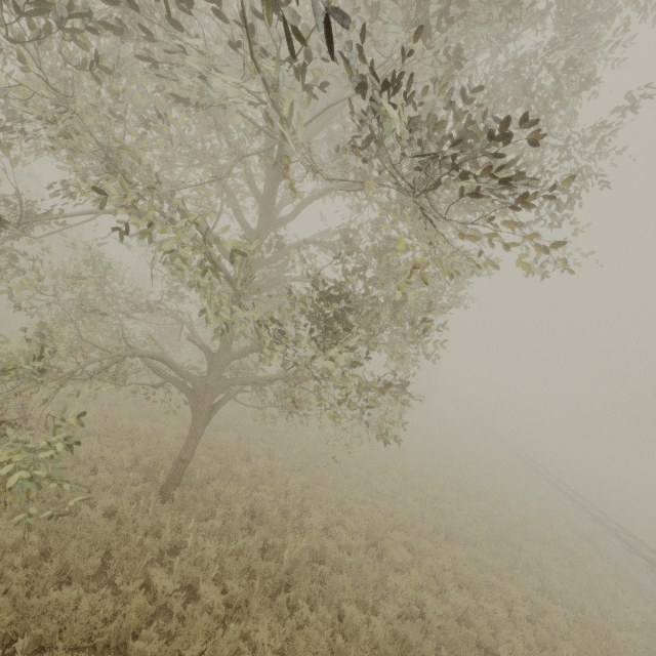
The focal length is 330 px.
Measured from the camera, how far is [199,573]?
6805 millimetres

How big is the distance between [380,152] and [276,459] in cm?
1107

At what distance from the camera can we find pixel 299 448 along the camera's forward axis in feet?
46.1

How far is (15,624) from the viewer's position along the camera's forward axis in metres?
4.91

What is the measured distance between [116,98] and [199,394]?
6344 mm

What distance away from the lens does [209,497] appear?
29.8 ft

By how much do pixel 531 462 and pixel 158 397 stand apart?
94.4 feet

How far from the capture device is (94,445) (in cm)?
904

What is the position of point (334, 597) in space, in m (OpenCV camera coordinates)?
(0.15, 6.06, 7.39)

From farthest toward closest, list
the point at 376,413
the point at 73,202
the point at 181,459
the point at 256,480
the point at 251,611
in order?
the point at 73,202 → the point at 376,413 → the point at 256,480 → the point at 181,459 → the point at 251,611

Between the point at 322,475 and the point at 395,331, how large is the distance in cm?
887

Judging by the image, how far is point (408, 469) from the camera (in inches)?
648

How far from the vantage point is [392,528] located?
11336 millimetres

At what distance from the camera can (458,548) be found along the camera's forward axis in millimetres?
11172

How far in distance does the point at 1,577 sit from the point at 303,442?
1026 centimetres

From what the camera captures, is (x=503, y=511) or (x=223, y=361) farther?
(x=503, y=511)

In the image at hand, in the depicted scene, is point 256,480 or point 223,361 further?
point 256,480

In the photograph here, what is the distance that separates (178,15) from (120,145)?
399 centimetres

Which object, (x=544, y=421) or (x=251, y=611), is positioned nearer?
(x=251, y=611)

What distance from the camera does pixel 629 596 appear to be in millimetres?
12164

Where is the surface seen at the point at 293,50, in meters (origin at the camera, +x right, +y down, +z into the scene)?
(-0.20, -1.60, 1.90)

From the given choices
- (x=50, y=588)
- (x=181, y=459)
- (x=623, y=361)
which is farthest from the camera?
(x=623, y=361)

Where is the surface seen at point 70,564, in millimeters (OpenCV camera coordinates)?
(-4826, 4423, 6141)
